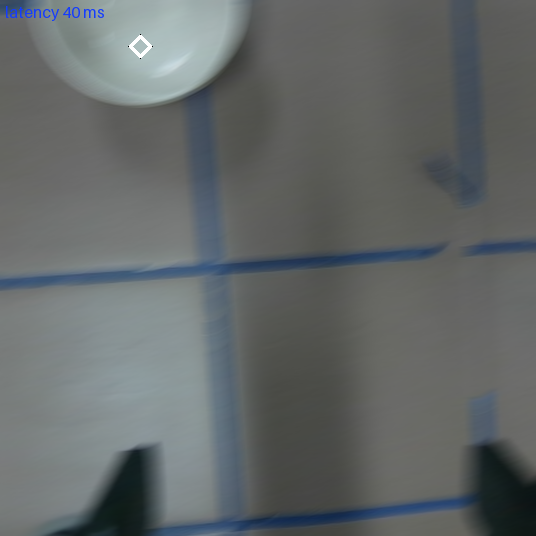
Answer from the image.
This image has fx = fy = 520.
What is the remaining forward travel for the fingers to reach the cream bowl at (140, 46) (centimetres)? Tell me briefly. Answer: Approx. 30.6 cm.
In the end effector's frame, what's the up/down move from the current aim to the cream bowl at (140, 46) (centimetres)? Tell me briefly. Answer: A correction of 21.5 cm up.
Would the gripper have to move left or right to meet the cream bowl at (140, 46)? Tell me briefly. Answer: Left, judging by the image.
